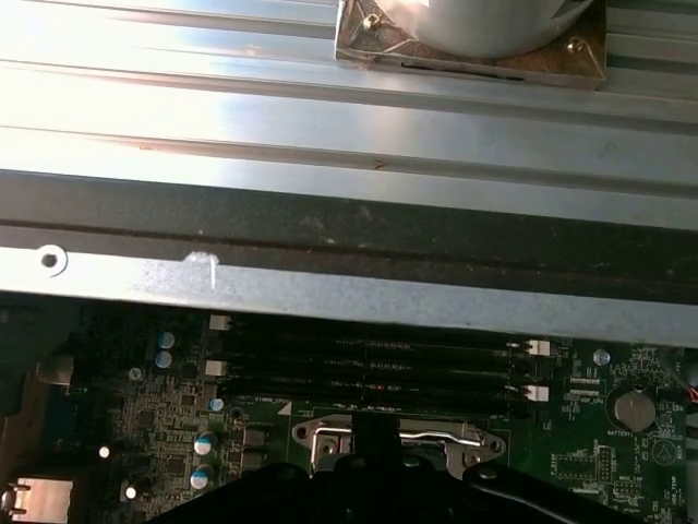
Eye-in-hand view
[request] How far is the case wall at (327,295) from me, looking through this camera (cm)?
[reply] 6.6
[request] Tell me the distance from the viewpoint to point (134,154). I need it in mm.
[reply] 245
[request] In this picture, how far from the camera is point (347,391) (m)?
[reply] 0.209
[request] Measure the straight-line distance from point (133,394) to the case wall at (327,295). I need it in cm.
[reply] 18.1
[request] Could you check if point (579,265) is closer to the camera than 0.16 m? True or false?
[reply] true
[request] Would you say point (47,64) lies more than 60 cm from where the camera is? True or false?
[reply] false
